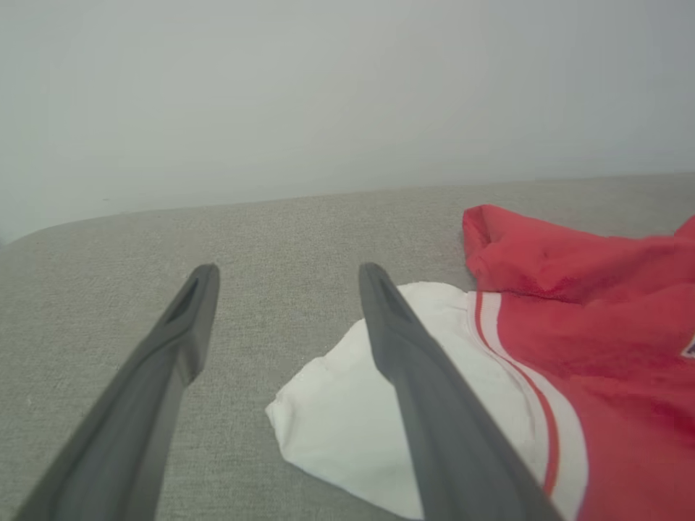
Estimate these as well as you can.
Input: Is the distance from the camera to pixel x=652, y=320 smaller than the distance from the camera to pixel x=575, y=160? Return a boolean.
Output: true
Input: Am I right that pixel x=310, y=415 is closer to the camera than pixel x=98, y=71, or not? Return a boolean.
Output: true
Input: In this picture, how far from the camera is pixel x=200, y=158?
Output: That's 56.1 centimetres.
